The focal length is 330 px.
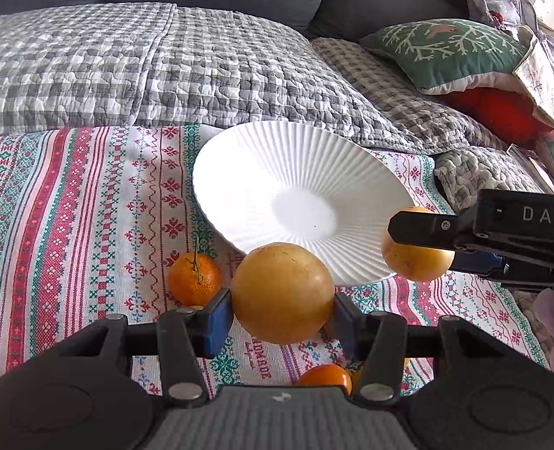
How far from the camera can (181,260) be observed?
0.21 meters

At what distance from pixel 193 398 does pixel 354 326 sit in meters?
0.06

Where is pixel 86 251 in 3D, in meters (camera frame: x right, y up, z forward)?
(-0.146, -0.021, 0.218)

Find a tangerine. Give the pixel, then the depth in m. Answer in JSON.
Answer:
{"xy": [195, 278], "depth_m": 0.206}

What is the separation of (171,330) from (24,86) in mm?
373

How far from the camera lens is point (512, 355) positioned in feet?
0.20

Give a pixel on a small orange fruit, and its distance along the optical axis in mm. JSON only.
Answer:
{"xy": [325, 375], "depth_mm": 183}

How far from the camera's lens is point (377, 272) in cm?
23.5

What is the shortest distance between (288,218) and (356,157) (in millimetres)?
116

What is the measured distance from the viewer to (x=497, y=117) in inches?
20.47

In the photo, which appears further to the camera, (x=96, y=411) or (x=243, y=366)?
(x=243, y=366)

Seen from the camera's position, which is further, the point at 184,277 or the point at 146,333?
the point at 184,277

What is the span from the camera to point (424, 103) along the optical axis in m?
0.50

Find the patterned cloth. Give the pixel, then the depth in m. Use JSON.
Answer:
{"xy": [52, 229], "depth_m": 0.220}

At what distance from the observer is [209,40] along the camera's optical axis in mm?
469

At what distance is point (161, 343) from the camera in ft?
0.27

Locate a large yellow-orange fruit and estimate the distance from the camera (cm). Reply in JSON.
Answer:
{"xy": [282, 293], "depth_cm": 12.1}

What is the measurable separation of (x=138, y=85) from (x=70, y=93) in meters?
0.08

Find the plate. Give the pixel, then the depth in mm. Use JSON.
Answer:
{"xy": [248, 168], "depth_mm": 311}

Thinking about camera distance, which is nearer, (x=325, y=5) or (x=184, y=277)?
(x=184, y=277)

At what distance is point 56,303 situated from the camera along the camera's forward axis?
180mm

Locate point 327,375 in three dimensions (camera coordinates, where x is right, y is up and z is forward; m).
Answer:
(0.031, -0.093, 0.184)
